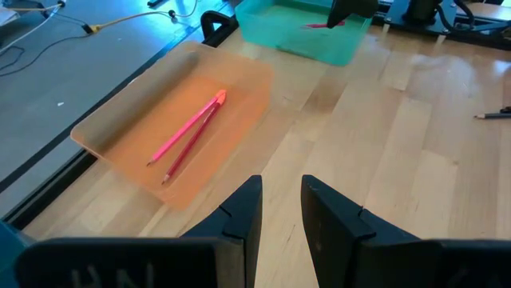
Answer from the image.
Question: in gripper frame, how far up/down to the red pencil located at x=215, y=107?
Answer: Shift 3.4 centimeters down.

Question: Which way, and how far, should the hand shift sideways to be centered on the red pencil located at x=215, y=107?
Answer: My estimate is 8.4 centimeters left.

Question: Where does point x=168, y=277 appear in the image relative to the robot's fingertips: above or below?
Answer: Point x=168, y=277 appears below the robot's fingertips in the image.

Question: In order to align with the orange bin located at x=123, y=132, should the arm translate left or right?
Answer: It's left for the orange bin located at x=123, y=132.

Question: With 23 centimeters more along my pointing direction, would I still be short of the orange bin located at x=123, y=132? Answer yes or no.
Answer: Yes.

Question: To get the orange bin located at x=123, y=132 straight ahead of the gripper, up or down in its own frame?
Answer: Move down.

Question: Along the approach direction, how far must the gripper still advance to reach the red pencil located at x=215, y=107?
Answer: 34.6 centimeters ahead.

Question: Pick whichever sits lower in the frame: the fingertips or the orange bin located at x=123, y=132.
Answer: In the frame, the fingertips appear lower than the orange bin located at x=123, y=132.

